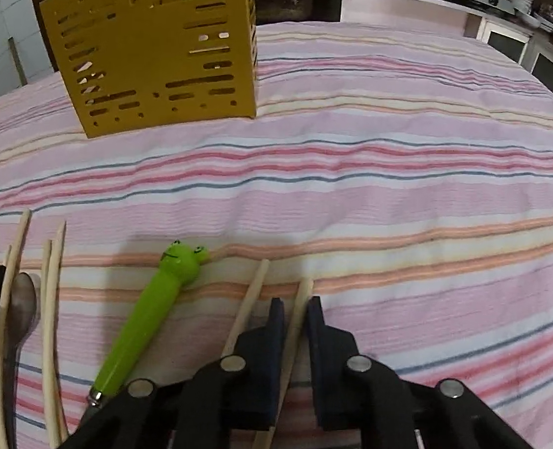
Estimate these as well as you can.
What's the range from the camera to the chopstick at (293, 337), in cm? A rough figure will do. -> Roughly 12 centimetres.
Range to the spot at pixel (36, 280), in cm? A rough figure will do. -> I'd estimate 13 centimetres.
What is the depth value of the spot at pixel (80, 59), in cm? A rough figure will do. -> The camera is 16 centimetres from the spot at pixel (80, 59).
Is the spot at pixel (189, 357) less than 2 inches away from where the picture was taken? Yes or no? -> no
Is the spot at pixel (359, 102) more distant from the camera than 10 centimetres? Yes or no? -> yes
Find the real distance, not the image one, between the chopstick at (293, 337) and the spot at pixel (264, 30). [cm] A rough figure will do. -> Roughly 35 centimetres.
